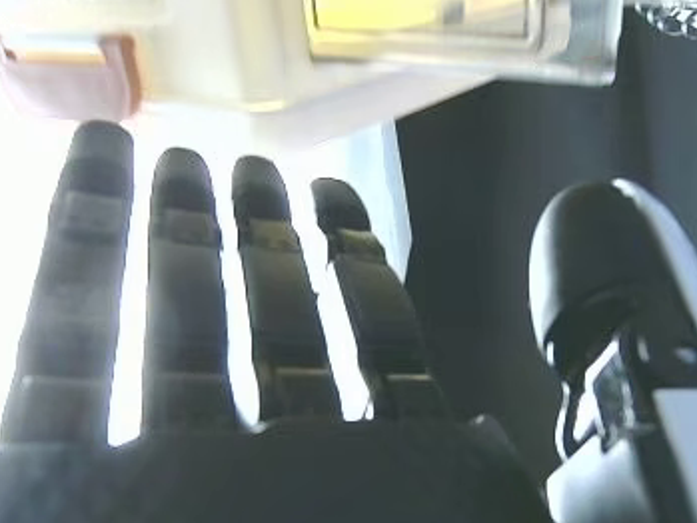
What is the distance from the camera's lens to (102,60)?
219 mm

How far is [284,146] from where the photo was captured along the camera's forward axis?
0.686ft

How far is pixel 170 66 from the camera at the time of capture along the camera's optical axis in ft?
0.68

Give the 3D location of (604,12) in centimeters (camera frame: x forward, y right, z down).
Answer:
(15.0, 5.9, -5.8)

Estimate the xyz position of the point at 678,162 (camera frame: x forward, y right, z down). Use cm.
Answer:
(81.1, 42.9, -13.1)

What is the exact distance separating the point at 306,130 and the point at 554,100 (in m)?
0.74

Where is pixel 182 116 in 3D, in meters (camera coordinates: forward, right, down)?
(0.213, -0.052, -0.045)

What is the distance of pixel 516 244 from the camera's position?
963 millimetres

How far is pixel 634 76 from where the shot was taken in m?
0.81

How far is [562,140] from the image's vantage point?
882 millimetres

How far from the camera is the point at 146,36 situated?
0.681ft

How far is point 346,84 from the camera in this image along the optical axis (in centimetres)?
21.8

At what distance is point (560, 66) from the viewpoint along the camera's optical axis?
0.528 feet
